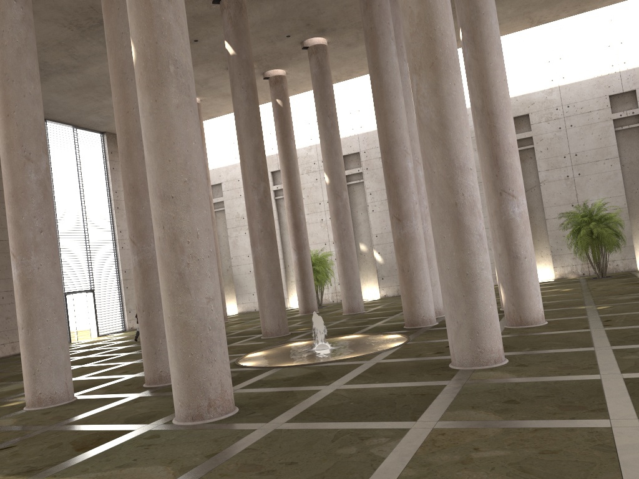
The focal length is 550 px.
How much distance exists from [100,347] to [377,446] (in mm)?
17760

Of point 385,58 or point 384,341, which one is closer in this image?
point 384,341

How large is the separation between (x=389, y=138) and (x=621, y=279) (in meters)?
11.4

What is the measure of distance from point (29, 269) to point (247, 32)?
33.4 feet

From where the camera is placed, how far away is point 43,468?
6.09 m

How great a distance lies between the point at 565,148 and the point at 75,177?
2283 centimetres

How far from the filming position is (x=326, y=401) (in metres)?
7.42

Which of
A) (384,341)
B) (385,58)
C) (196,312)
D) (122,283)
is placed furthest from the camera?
(122,283)

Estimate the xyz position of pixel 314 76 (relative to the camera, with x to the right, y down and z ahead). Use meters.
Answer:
(-0.20, -6.22, 21.10)

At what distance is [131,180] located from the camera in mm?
10653

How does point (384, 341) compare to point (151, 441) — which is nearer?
point (151, 441)

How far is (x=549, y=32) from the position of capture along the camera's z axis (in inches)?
952

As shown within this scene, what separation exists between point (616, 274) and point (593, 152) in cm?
521

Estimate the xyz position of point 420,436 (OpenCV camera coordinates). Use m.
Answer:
(0.99, 1.94, 5.42)

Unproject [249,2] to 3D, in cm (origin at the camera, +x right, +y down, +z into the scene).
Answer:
(-221, -755, 1760)

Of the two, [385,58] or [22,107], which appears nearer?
[22,107]

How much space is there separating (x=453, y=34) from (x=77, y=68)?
1686cm

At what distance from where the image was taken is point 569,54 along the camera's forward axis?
23661mm

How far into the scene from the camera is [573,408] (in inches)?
223

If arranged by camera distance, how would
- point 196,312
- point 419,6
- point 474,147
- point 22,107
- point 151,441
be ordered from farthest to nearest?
point 474,147 > point 22,107 > point 419,6 > point 196,312 > point 151,441

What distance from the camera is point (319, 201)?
28.5 meters

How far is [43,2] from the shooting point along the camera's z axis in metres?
16.0

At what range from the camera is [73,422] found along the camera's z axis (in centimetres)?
823
